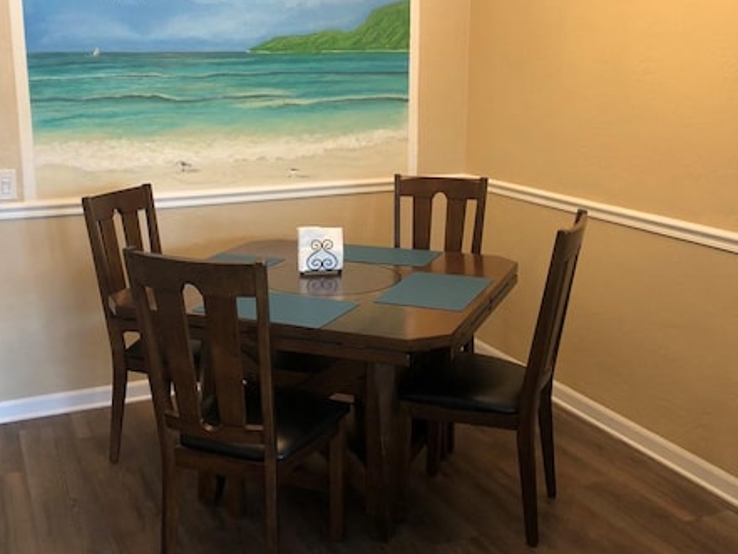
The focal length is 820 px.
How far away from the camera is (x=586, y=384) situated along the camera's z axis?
11.3ft

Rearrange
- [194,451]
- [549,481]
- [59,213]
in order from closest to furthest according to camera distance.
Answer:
1. [194,451]
2. [549,481]
3. [59,213]

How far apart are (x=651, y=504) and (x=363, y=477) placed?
3.17 ft

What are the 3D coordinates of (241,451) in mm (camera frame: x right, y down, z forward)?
(-339, 461, 2194)

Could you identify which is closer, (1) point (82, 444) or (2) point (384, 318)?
(2) point (384, 318)

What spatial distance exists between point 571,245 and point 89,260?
2.04m

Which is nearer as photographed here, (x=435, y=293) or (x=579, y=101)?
(x=435, y=293)

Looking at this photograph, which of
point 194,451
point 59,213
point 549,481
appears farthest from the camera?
point 59,213

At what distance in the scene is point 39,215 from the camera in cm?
326

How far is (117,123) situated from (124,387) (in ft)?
3.59

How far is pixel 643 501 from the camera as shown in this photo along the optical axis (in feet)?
9.21

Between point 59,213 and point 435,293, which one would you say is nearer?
point 435,293

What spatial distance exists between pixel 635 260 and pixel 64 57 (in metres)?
2.35

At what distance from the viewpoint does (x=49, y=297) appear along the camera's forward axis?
3365 millimetres

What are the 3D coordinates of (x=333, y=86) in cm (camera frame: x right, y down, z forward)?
(-16, -87, 369)

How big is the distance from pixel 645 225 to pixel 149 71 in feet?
6.74

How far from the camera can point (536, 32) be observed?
11.4 feet

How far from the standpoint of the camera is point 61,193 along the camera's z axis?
3.29 meters

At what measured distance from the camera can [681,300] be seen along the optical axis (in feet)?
9.54

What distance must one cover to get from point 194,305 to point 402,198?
1.60 metres

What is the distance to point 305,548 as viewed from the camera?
8.27 ft

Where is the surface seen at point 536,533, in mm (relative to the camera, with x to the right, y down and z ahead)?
(503, 769, 2521)

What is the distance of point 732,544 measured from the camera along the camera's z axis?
8.40ft
